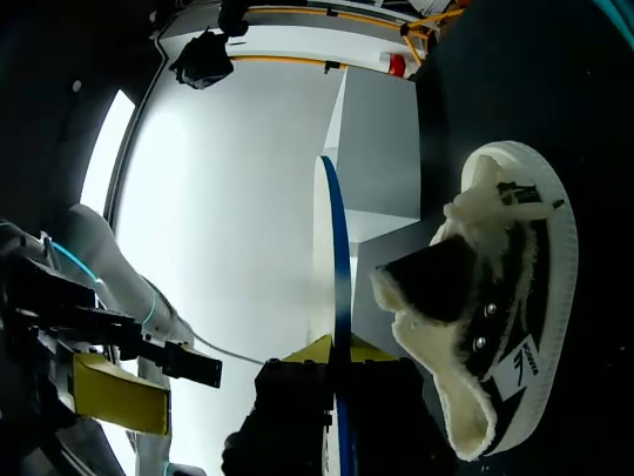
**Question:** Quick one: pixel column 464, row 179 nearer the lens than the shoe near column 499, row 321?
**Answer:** no

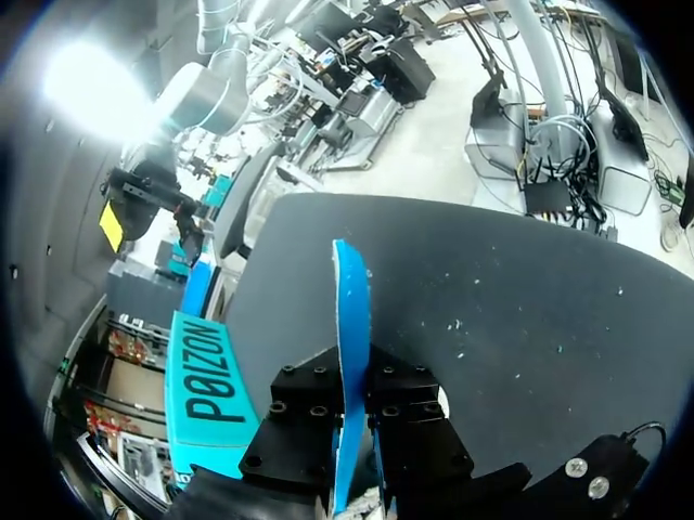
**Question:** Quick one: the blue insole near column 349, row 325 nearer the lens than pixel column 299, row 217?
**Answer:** yes

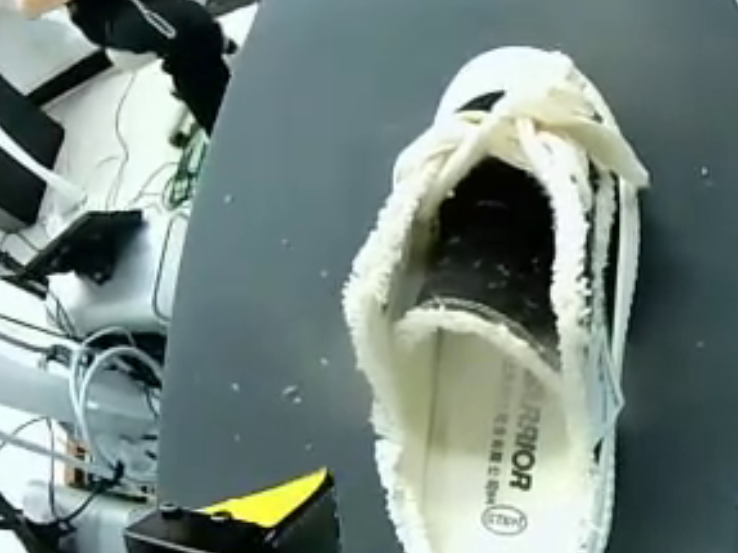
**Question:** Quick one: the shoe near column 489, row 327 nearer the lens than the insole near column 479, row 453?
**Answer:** yes

